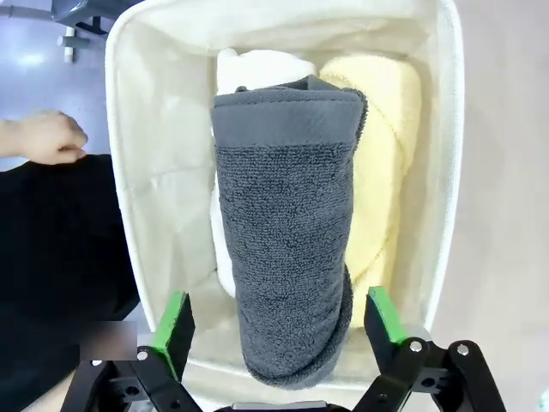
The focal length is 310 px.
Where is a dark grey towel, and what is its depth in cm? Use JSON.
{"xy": [286, 240], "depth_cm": 15.7}
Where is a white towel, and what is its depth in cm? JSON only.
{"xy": [257, 73], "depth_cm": 20.9}
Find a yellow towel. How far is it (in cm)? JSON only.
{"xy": [381, 154], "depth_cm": 20.1}
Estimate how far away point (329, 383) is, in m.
0.217
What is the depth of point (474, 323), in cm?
29.0
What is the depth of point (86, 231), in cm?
42.9
